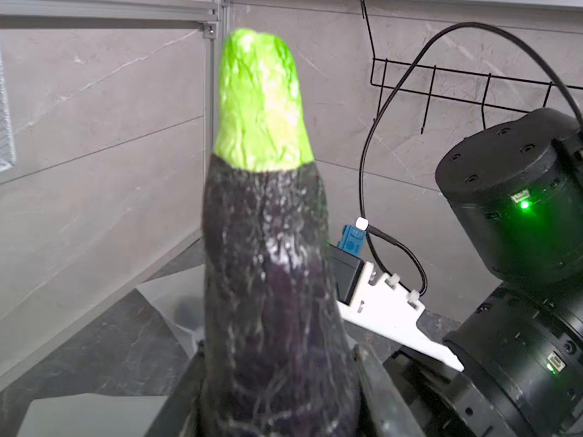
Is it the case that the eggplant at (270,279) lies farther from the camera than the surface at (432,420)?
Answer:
no
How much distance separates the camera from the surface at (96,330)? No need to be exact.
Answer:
around 0.54 m
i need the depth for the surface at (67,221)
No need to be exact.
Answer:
around 0.51 m
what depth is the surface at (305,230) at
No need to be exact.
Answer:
around 0.06 m
